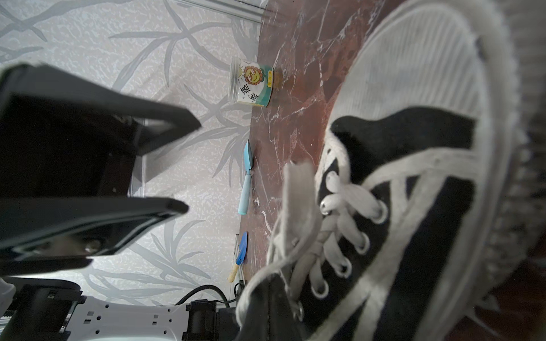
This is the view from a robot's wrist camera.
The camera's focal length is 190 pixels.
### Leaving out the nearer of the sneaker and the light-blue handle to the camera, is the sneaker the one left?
no

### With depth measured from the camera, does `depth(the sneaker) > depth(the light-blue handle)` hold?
no

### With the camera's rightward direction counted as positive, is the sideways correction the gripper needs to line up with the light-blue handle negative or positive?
negative

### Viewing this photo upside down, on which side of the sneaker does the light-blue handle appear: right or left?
right

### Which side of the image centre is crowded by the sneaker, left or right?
right

